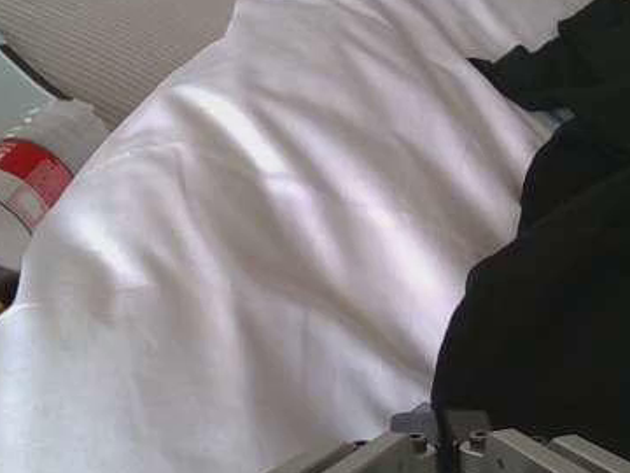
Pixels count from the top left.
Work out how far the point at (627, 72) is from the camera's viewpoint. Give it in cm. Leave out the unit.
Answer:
56
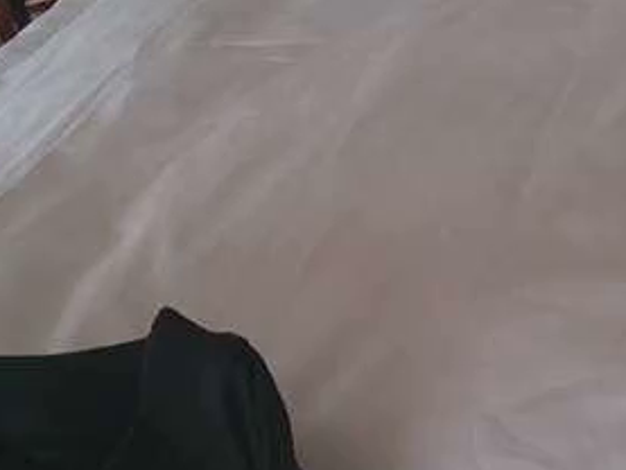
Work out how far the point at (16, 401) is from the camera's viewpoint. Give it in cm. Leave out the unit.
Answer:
29
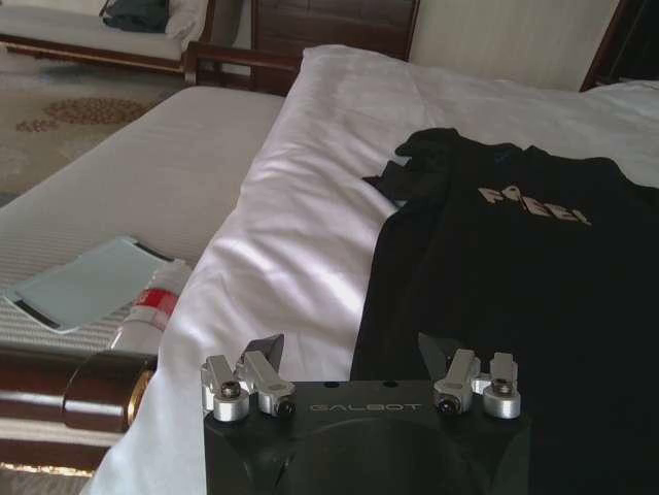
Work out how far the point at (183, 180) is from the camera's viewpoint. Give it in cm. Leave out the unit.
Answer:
89
